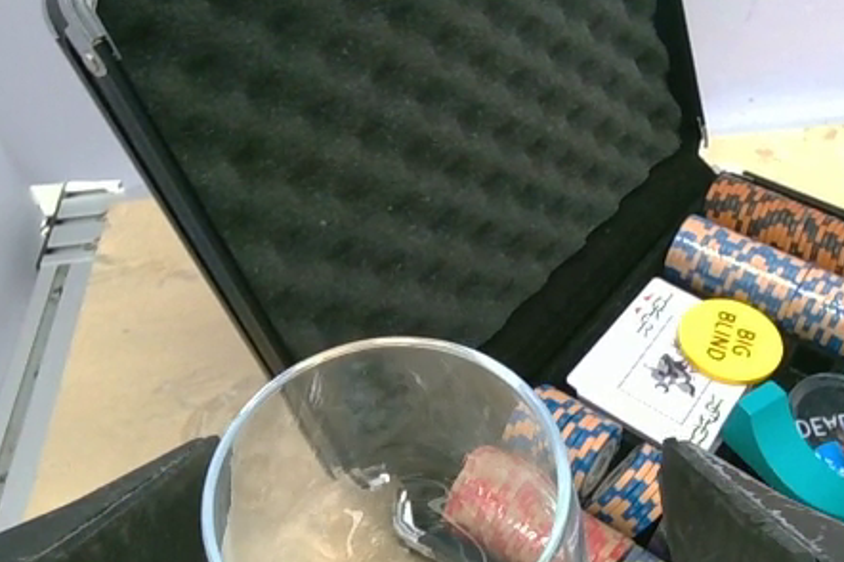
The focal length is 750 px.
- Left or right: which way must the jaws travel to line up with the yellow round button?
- right
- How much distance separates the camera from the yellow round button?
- 0.356 m
